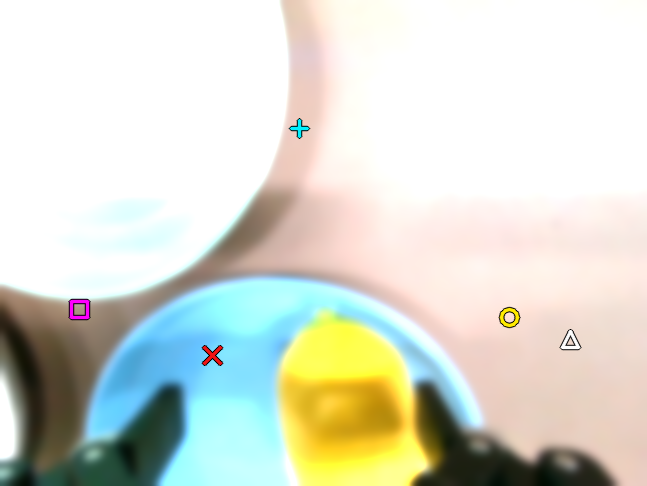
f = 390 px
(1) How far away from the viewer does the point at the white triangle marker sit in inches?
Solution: 7.6 inches
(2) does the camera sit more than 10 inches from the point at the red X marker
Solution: no
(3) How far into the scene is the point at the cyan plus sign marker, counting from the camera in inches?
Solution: 7.3 inches
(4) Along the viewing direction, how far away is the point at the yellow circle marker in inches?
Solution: 7.6 inches
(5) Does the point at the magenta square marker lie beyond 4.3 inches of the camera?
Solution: yes
